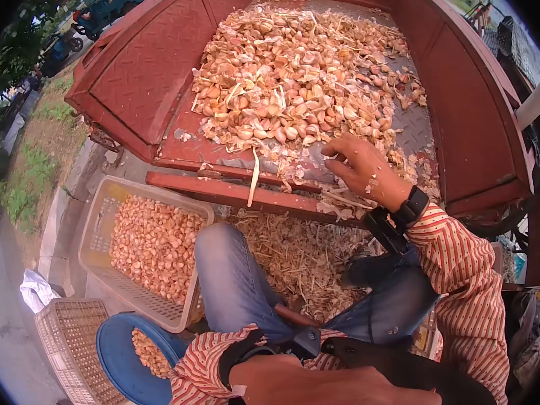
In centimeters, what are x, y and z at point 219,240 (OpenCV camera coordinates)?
(-10.4, 7.7, 41.3)

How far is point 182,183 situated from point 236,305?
263 millimetres

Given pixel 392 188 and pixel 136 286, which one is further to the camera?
pixel 136 286

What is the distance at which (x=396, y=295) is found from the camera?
28.3 centimetres

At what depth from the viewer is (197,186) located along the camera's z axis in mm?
363

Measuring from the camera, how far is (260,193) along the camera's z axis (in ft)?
1.19

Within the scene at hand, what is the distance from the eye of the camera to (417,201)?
20.3 centimetres

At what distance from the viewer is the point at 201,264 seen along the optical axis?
1.332ft

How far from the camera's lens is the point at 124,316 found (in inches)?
16.13

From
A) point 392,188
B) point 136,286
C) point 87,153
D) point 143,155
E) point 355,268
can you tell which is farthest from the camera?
point 87,153

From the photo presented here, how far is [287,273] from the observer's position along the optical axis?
66.9 cm

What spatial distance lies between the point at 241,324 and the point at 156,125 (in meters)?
0.45

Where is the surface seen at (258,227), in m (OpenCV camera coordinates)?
(-0.042, 0.087, 0.735)

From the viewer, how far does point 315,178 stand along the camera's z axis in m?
0.36

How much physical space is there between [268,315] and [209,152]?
1.185 feet

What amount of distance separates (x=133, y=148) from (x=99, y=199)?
55.2 centimetres

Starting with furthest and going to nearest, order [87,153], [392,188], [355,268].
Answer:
[87,153]
[355,268]
[392,188]

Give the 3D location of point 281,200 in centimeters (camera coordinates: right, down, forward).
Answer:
(1.9, -0.3, 35.8)

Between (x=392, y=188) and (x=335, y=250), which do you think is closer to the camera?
(x=392, y=188)

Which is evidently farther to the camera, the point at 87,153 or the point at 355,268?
the point at 87,153

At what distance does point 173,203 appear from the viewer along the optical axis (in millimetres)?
657

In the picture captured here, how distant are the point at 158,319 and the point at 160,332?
0.212 feet

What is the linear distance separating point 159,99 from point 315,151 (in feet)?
1.12
